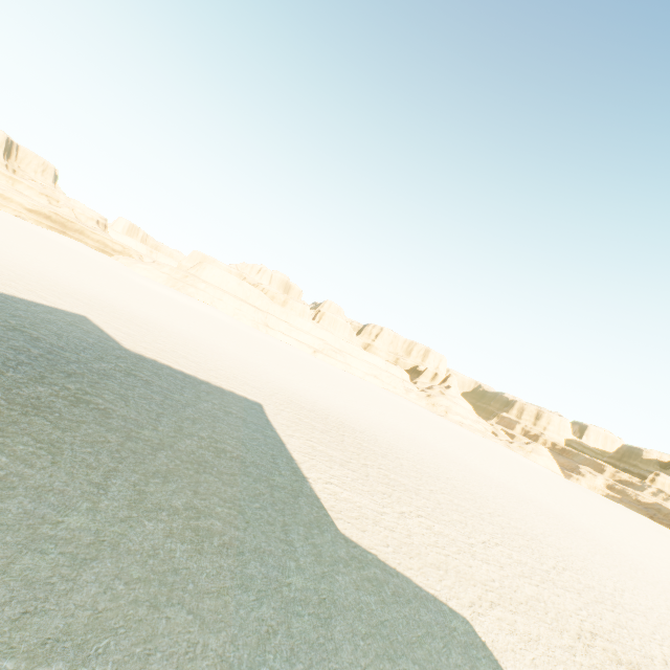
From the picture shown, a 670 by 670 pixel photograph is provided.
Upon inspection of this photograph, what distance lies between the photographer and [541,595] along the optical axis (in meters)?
10.3

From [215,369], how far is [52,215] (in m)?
82.9

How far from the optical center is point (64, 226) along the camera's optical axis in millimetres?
75438

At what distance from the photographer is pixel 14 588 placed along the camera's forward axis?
3771 mm

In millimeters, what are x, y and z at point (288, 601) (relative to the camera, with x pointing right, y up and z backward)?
(-755, -4315, -5426)

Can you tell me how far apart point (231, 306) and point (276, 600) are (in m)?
78.5

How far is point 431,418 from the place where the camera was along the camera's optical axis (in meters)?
72.1

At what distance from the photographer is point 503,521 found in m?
16.5

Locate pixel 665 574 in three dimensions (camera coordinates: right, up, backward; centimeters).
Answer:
(2286, -1656, -2319)

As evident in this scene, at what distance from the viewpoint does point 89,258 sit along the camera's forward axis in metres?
59.0

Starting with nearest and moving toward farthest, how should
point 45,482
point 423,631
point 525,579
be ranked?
point 45,482, point 423,631, point 525,579

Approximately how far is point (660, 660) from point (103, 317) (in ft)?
86.9

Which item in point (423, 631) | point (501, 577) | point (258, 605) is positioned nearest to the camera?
point (258, 605)

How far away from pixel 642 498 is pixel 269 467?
103009mm

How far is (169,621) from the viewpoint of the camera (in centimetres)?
423

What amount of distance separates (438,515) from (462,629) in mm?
6323

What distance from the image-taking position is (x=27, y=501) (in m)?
4.95

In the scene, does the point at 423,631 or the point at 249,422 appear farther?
the point at 249,422

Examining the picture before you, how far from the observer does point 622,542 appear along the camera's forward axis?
27891 mm

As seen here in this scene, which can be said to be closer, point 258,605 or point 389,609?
point 258,605

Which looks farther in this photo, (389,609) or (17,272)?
(17,272)

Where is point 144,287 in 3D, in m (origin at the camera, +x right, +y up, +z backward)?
(-30.33, 7.60, -53.47)

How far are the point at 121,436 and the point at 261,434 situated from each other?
523 centimetres
